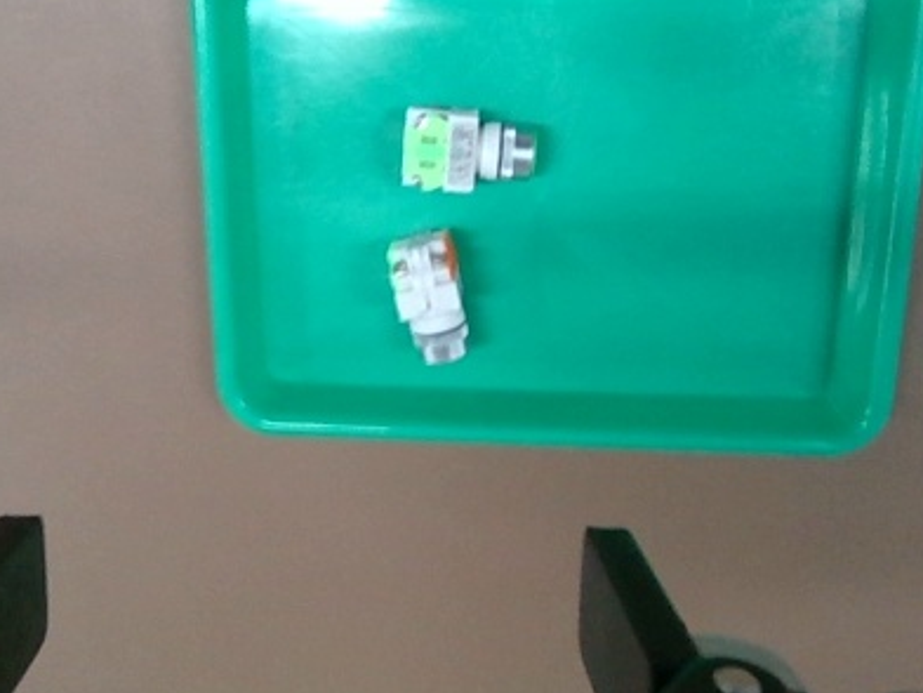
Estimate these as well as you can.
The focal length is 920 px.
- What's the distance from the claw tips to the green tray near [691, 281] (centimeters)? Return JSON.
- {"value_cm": 34.6}
